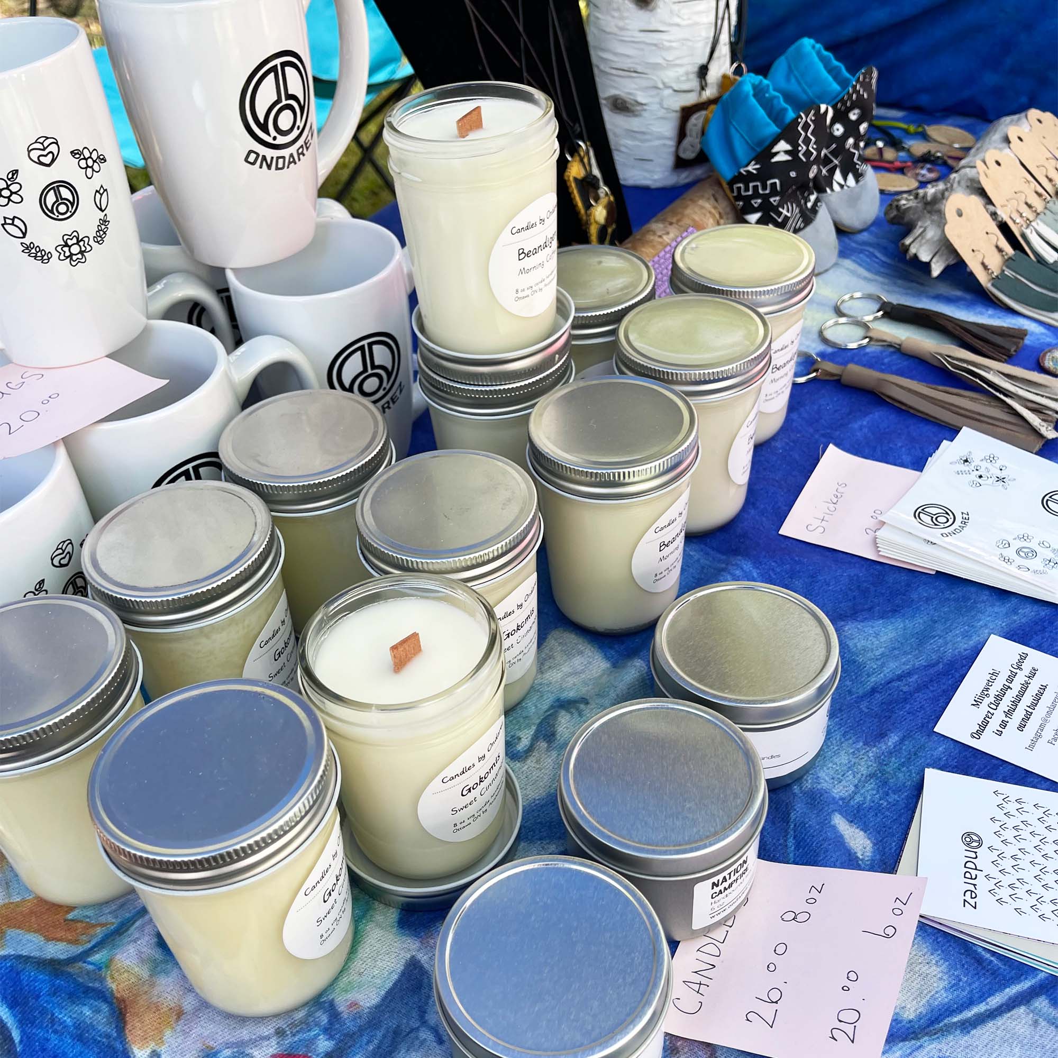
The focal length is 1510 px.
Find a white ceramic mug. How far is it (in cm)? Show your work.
Location: (173, 412)
Edges: (84, 486), (273, 336)
Span in pixels = sqrt((273 - 84)^2 + (486 - 336)^2) = 241 px
Actual span: about 9.3 cm
Distance from the camera = focal length * actual span / span in pixels = 1510 * 9.3 / 241 = 58.3 cm
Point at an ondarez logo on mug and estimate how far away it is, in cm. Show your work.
Location: (277, 111)
Edges: (275, 169), (281, 51)
Span in pixels = sqrt((281 - 275)^2 + (169 - 51)^2) = 118 px
Actual span: about 4.6 cm
Distance from the camera = focal length * actual span / span in pixels = 1510 * 4.6 / 118 = 58.9 cm
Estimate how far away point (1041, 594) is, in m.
0.635
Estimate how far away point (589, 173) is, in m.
0.796
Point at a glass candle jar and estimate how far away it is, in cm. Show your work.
Location: (230, 841)
Edges: (183, 692), (288, 1009)
Span in pixels = sqrt((288 - 183)^2 + (1009 - 692)^2) = 334 px
Actual span: about 10.4 cm
Distance from the camera = focal length * actual span / span in pixels = 1510 * 10.4 / 334 = 47.0 cm
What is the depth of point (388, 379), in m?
0.659
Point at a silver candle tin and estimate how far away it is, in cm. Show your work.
Location: (666, 806)
Edges: (609, 709), (730, 912)
Span in pixels = sqrt((730 - 609)^2 + (912 - 709)^2) = 236 px
Actual span: about 7.9 cm
Distance from the camera = focal length * actual span / span in pixels = 1510 * 7.9 / 236 = 50.5 cm
